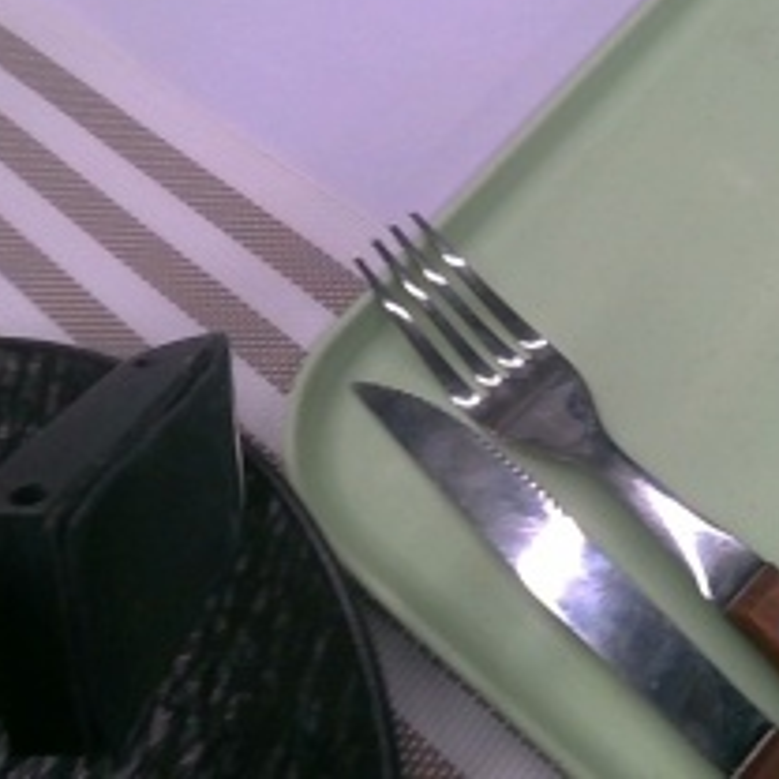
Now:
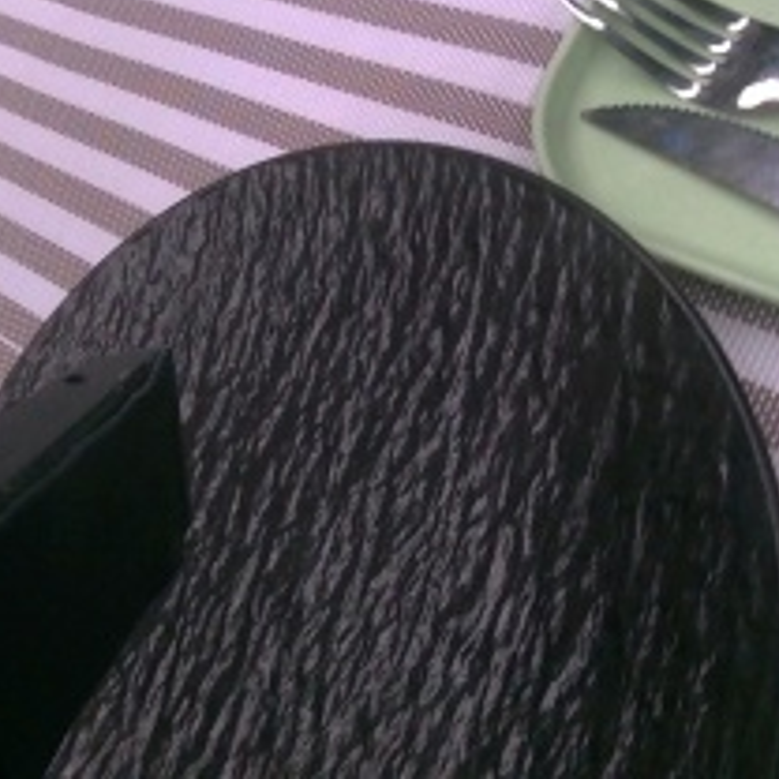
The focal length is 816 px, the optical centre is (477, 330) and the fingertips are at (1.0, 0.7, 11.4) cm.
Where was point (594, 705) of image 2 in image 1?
out of view
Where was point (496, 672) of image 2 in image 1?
out of view
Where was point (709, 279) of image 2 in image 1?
[407, 628]
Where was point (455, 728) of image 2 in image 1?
out of view
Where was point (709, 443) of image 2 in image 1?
out of view
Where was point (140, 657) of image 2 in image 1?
out of view
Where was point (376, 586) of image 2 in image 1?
out of view
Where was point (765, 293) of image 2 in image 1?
[465, 674]
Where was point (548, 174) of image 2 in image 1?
[291, 448]
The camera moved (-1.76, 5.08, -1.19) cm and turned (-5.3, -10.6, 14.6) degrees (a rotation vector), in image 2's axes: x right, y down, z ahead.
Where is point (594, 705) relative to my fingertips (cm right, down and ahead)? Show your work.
Match in image 1: out of view, so can't triangulate
Depth ≈ 14.8 cm
Right of the camera = (x - centre x) · depth / focal length = (594 - 477) · 14.8 / 816 = 2.1 cm
Down from the camera = (y - centre y) · depth / focal length = (705 - 330) · 14.8 / 816 = 6.8 cm
From the fingertips = (right, down, depth) - fingertips = (2.1, 6.8, 14.8) - (1.0, 0.7, 11.4) = (1.1, 6.1, 3.4) cm
Between the fingers? no
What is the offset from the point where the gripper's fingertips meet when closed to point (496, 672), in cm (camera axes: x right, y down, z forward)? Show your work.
Match in image 1: out of view, so can't triangulate
Depth ≈ 15.9 cm
Right of the camera = (x - centre x) · depth / focal length = (496 - 477) · 15.9 / 816 = 0.4 cm
Down from the camera = (y - centre y) · depth / focal length = (672 - 330) · 15.9 / 816 = 6.7 cm
From the fingertips = (right, down, depth) - fingertips = (0.4, 6.7, 15.9) - (1.0, 0.7, 11.4) = (-0.6, 6.0, 4.5) cm
Between the fingers? no
